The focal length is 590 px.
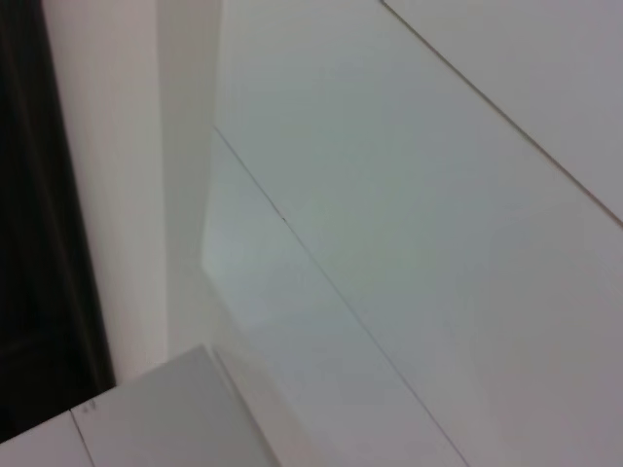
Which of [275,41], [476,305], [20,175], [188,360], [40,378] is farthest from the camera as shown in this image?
[40,378]

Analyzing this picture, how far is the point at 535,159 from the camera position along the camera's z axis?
0.452 metres

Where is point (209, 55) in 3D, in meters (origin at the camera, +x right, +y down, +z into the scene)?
(-0.156, -0.260, 0.856)

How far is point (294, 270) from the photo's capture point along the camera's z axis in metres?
0.866

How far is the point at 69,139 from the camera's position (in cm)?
193.2

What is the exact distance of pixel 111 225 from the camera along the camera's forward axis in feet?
6.167

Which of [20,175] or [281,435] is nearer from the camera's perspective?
[281,435]

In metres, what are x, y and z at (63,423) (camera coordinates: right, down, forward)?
(-0.592, 0.439, 1.387)

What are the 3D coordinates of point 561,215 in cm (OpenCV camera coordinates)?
(18.5, -1.5, 45.1)

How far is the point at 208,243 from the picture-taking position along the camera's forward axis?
1.144m

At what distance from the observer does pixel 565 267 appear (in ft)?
1.521

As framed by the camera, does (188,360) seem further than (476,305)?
Yes

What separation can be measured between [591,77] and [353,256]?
369mm

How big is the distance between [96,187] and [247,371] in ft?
2.974

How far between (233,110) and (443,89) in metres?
0.413

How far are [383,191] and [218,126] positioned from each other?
38.1cm

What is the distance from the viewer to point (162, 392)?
143.7 centimetres

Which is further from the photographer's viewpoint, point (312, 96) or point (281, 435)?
point (281, 435)

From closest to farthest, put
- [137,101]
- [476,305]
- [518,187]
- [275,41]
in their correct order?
[518,187] → [476,305] → [275,41] → [137,101]

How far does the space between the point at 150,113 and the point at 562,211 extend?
905mm

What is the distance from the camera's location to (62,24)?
1.529m

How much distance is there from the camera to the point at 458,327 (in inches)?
23.37

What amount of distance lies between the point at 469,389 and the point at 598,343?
0.181 metres
